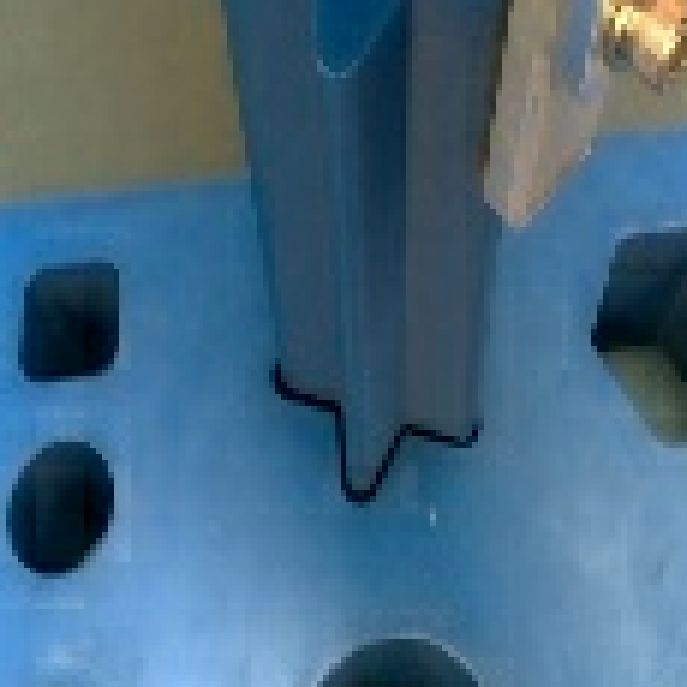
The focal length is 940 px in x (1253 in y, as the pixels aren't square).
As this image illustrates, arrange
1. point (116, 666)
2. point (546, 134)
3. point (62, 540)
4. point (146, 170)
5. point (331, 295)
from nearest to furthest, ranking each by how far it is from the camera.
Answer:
point (546, 134), point (331, 295), point (116, 666), point (62, 540), point (146, 170)

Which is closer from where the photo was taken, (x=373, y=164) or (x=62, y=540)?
(x=373, y=164)

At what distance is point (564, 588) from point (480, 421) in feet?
0.100

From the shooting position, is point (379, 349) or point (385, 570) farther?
point (385, 570)

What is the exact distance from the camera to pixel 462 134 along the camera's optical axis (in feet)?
0.440

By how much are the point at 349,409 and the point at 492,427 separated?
0.130 ft

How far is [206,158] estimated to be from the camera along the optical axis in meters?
0.287

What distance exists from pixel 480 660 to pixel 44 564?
4.01 inches

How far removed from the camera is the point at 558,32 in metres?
0.106

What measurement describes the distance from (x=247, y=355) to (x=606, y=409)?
7.9 centimetres

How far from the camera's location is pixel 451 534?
7.70 inches

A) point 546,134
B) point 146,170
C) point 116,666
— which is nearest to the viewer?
point 546,134

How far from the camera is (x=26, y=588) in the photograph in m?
0.194

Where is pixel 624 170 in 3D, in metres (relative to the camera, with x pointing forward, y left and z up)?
(0.223, -0.068, 0.031)

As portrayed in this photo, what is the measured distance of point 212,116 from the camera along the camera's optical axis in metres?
0.292

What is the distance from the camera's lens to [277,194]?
14.9 cm

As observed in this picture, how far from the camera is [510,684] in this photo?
0.186 meters

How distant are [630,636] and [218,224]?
0.113m

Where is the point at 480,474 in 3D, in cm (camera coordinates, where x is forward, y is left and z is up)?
(20.0, -2.9, -2.0)

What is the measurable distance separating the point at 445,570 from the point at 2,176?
172 millimetres

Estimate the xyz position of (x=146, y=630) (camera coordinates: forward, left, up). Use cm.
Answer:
(19.1, 3.9, -4.3)

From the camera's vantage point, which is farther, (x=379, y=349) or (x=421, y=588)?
(x=421, y=588)

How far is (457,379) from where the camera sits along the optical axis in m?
0.181
